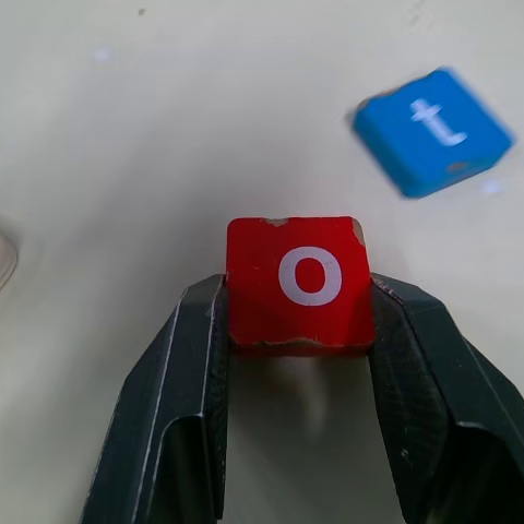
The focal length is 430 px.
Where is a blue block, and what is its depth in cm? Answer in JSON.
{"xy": [428, 131], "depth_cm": 11.9}
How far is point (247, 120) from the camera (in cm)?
13.4
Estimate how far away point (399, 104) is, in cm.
12.3
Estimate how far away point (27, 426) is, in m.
0.098
